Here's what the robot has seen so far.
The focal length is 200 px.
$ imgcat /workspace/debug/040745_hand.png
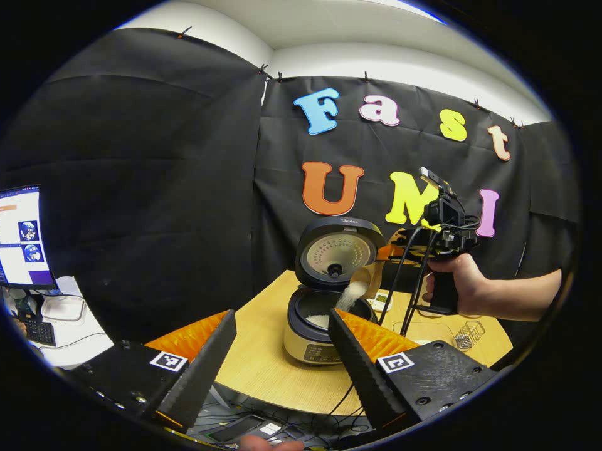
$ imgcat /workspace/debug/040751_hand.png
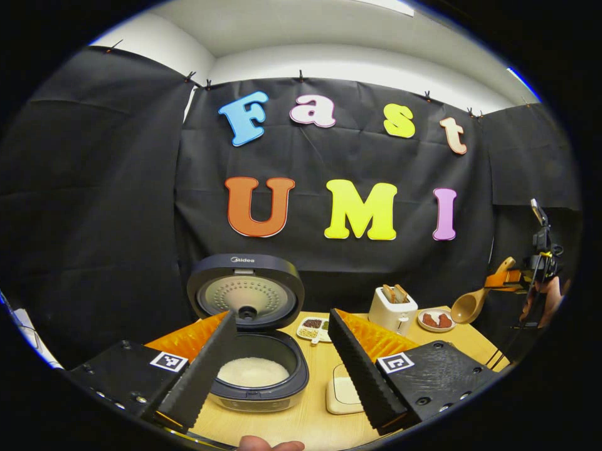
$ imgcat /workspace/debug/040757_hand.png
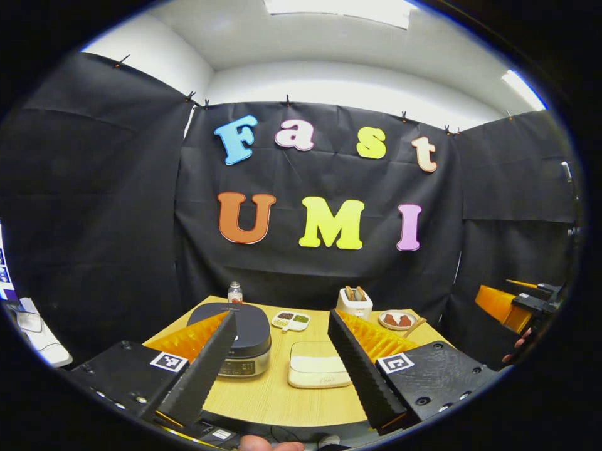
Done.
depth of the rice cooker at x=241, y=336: 0.36 m.
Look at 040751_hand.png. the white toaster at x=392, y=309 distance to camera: 0.52 m.
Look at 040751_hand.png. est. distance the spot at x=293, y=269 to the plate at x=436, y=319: 0.74 m.
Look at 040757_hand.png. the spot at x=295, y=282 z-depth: 1.01 m.
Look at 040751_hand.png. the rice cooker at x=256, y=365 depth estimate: 0.36 m.
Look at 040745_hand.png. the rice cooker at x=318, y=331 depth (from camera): 0.35 m.
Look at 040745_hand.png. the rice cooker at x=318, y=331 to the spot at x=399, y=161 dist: 0.93 m.
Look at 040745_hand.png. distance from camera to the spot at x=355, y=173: 0.95 m.
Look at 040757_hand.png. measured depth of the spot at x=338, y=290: 1.01 m.
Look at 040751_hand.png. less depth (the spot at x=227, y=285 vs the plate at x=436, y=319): The spot at x=227, y=285.
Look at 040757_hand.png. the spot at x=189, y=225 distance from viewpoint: 0.96 m.
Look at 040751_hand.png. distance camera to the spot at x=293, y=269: 0.32 m.
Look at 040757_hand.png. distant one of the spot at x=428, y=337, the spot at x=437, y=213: The spot at x=437, y=213.
